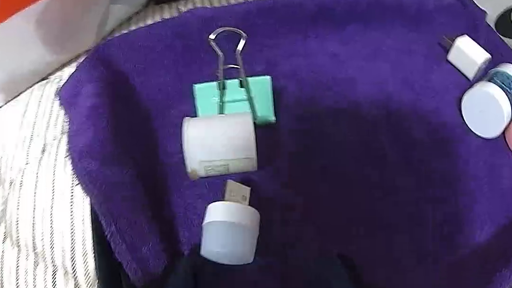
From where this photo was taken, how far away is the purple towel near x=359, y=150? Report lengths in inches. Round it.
6 in

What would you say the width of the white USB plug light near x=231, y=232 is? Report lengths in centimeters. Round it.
2 cm

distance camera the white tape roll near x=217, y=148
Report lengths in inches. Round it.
5 in

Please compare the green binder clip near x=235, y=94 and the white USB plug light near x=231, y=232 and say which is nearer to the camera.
The white USB plug light

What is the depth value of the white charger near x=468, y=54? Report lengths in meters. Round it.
0.17 m

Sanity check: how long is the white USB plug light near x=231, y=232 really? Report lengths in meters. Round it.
0.03 m

